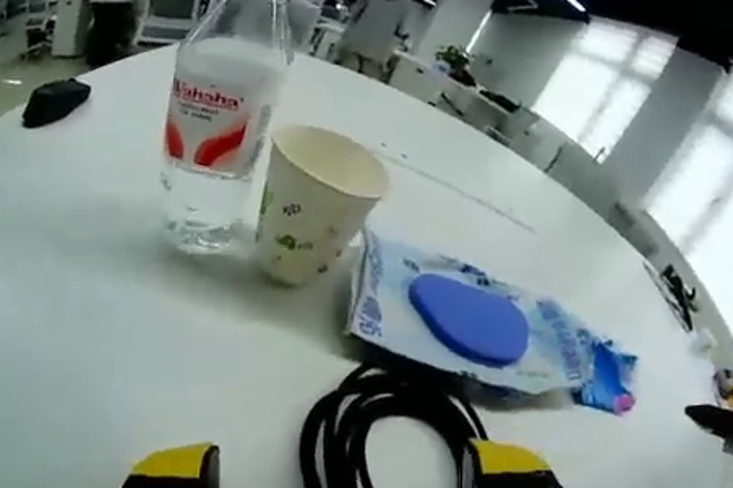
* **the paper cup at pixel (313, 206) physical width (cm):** 5.6
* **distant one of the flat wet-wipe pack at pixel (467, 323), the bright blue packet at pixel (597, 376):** bright blue packet
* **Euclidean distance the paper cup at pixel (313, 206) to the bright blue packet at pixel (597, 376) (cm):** 33.1
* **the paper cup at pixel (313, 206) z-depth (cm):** 16.2
